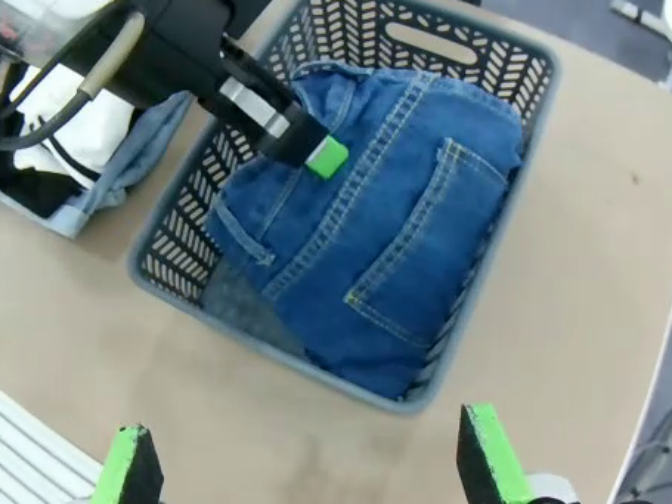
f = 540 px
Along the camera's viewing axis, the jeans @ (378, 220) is 35 cm out.
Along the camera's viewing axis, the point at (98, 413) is 44 cm out.
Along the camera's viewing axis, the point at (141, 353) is 45 cm out.
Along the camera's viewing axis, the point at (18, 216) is 51 cm out.
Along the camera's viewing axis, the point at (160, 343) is 46 cm out.
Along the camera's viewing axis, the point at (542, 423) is 41 cm out.
